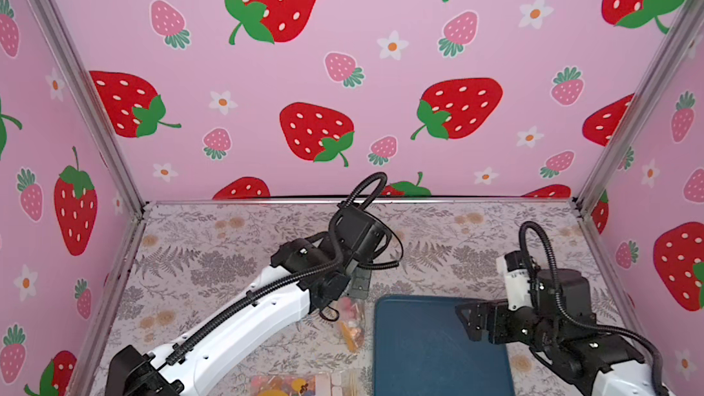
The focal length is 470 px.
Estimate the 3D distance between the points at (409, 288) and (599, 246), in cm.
53.7
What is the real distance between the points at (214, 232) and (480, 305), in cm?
70.5
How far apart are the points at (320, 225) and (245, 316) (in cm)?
70.6
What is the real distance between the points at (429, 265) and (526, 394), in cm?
35.0
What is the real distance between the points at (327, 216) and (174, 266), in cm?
39.7
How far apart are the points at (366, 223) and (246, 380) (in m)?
0.49
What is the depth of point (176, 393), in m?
0.45
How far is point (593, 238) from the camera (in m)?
1.24
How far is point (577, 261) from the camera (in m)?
1.13
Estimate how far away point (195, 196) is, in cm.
127.3
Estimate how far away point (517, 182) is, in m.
1.26
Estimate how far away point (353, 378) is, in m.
0.94
